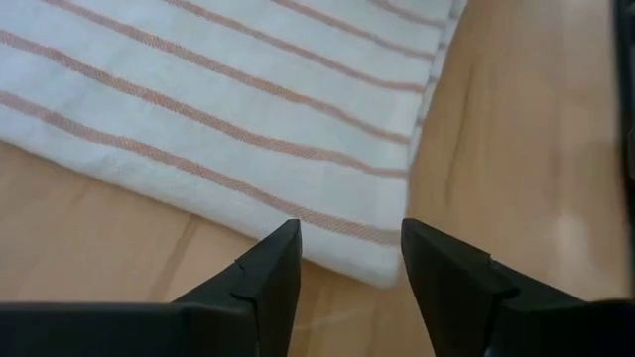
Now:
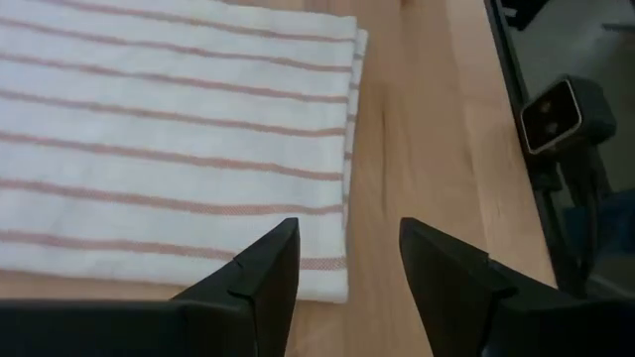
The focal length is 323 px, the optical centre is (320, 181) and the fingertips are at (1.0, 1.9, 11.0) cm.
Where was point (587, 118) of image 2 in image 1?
out of view
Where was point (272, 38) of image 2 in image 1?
out of view
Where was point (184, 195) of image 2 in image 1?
[221, 113]
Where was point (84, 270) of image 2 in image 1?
[87, 163]
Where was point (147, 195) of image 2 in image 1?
[178, 101]
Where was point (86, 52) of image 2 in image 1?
out of view
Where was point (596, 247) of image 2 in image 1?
out of view
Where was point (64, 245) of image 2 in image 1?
[71, 129]
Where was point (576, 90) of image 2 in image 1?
out of view
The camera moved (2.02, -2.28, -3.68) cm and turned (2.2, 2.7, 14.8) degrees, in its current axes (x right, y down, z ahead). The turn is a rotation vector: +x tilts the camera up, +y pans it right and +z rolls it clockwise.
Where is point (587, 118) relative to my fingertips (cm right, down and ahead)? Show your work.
Match in image 1: out of view, so can't triangulate
Depth by eye ≈ 20.1 cm
Right of the camera ≈ 16.9 cm
Down from the camera ≈ -4.0 cm
From the fingertips = (right, down, depth) - fingertips = (16.9, -4.0, 20.1) - (1.0, 1.9, 11.0) = (15.9, -5.9, 9.1) cm
Between the fingers? no
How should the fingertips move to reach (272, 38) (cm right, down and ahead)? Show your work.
Match in image 1: out of view, so can't triangulate
Depth by eye ≈ 27.1 cm
Right of the camera = (x - centre x) · depth / focal length = (272 - 320) · 27.1 / 323 = -4.0 cm
Down from the camera = (y - centre y) · depth / focal length = (38 - 181) · 27.1 / 323 = -12.0 cm
From the fingertips = (right, down, depth) - fingertips = (-4.0, -12.0, 27.1) - (1.0, 1.9, 11.0) = (-5.0, -13.9, 16.1) cm
Between the fingers? no
